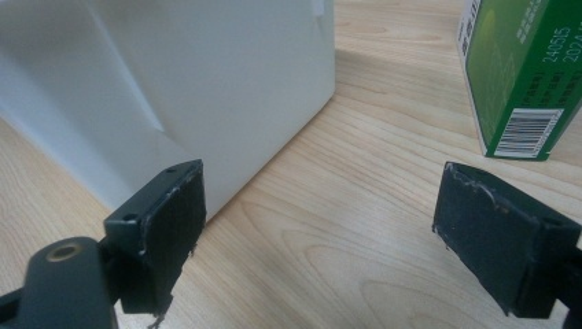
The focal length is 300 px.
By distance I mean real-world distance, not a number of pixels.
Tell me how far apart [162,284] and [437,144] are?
0.528 ft

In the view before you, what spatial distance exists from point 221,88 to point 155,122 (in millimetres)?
32

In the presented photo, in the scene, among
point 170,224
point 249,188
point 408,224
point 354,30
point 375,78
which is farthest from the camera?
point 354,30

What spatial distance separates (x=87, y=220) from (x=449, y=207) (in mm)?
189

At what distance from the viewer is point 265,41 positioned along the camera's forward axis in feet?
0.45

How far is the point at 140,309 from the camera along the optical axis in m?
0.07

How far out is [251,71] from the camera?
13.7 centimetres

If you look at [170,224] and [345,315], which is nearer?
[170,224]

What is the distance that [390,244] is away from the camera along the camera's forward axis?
0.14m

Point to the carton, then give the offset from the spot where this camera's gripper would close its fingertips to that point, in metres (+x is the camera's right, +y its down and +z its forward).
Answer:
(527, 76), offset (0.091, -0.044, 0.013)

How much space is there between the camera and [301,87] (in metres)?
0.17

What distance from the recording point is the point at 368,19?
307 mm

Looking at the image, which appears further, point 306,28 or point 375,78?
point 375,78

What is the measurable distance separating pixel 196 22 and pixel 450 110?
0.16m

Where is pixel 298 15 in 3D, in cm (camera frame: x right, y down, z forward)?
(0.4, -7.3, 14.6)

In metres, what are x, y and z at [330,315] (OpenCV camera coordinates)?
(0.016, 0.061, 0.119)

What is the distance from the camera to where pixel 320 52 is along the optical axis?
174 millimetres

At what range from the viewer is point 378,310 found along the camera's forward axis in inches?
4.64
